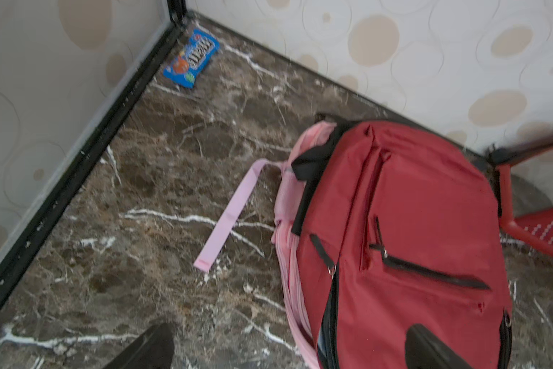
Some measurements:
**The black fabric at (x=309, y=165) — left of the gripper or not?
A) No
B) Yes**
A)

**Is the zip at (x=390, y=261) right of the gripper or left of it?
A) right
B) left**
A)

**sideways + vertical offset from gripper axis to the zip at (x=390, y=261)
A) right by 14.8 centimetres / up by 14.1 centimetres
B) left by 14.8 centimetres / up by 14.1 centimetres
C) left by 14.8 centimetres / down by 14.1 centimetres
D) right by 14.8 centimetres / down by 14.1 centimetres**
D)

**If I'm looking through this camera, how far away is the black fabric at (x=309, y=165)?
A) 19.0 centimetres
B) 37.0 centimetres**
B)

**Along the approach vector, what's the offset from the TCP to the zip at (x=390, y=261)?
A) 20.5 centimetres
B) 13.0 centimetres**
A)

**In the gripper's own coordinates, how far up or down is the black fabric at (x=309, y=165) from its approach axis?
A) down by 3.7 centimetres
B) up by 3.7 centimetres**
A)

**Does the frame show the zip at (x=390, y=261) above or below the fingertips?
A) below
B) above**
B)

